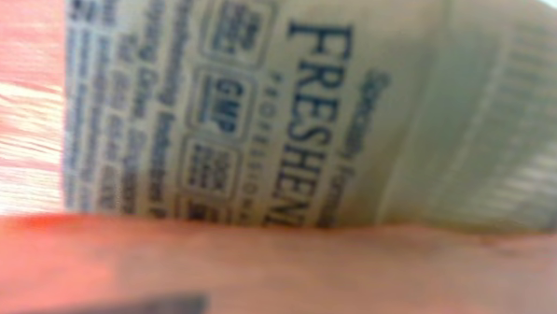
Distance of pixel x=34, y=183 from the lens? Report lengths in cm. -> Approx. 29.5 centimetres.
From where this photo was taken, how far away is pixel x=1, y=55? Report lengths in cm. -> Approx. 26.9 centimetres.
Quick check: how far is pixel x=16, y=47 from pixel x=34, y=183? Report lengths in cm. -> Approx. 12.5 centimetres.
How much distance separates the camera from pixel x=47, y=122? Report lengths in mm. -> Approx. 283 millimetres.
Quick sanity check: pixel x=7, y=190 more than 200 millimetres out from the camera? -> Yes.
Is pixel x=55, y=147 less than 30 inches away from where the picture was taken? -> Yes.
